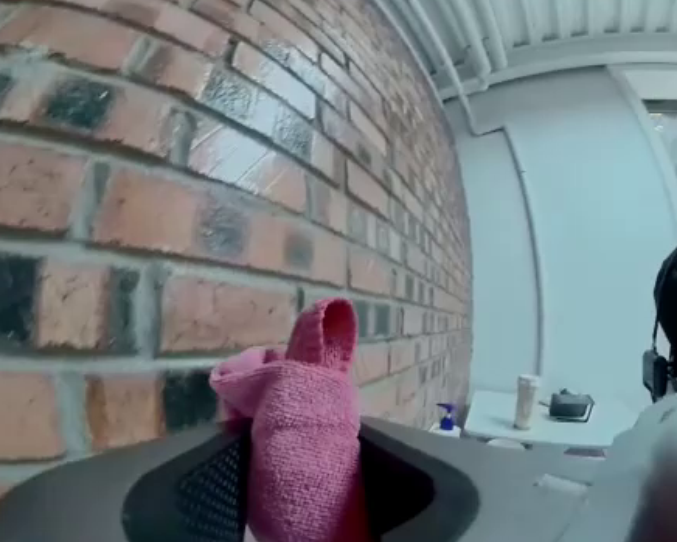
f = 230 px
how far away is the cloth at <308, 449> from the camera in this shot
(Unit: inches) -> 2.3
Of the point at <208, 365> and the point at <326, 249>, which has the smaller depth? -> point at <208, 365>
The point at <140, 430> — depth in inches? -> 3.4
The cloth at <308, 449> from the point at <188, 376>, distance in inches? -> 4.3
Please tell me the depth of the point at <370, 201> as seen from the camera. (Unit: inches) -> 13.4
